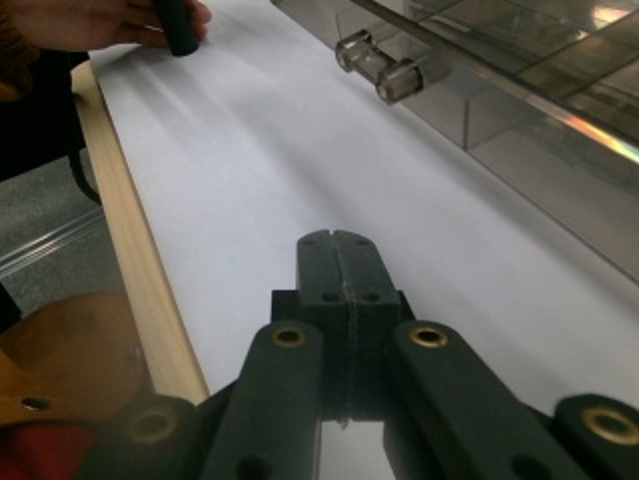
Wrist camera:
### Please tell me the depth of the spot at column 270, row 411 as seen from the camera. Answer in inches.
approx. 2.2 in

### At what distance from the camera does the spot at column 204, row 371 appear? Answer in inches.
approx. 6.5 in

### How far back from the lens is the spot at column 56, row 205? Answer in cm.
approx. 138.5 cm

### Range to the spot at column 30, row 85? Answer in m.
approx. 0.331 m

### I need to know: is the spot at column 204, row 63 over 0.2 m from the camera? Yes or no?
yes

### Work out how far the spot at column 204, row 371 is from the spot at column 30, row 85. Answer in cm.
approx. 30.5 cm

